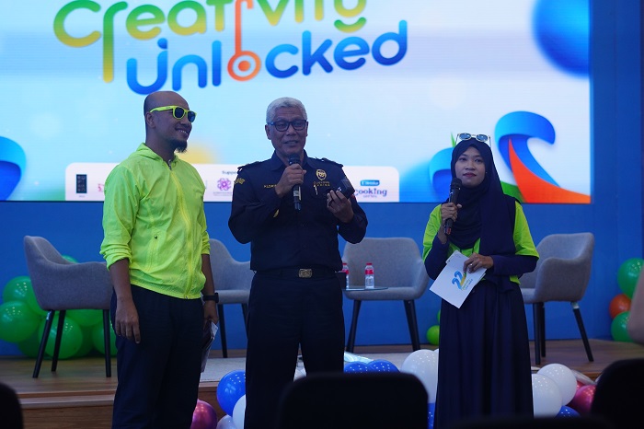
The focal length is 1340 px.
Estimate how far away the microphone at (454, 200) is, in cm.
568.0
